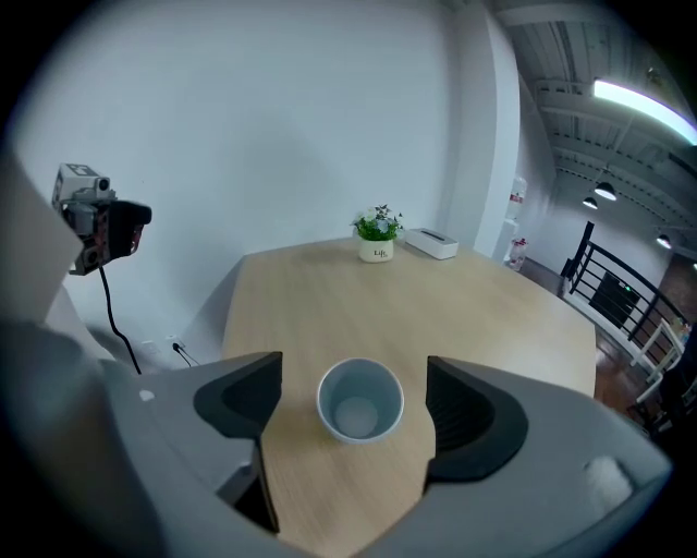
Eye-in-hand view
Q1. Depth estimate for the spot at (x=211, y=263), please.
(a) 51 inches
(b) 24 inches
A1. b

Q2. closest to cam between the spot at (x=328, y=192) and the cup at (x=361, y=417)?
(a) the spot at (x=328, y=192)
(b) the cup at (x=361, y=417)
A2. b

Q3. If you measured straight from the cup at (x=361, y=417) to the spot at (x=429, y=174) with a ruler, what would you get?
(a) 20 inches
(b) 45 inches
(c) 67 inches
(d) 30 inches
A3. b

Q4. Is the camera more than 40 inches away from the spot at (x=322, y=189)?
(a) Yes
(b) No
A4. b

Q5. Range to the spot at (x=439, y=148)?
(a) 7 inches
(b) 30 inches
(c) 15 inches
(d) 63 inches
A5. b

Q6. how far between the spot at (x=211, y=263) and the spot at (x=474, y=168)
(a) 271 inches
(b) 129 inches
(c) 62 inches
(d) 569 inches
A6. c

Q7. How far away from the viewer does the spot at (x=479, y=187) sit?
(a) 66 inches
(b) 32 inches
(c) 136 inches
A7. b

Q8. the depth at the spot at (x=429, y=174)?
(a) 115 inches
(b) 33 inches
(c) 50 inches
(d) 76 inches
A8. b

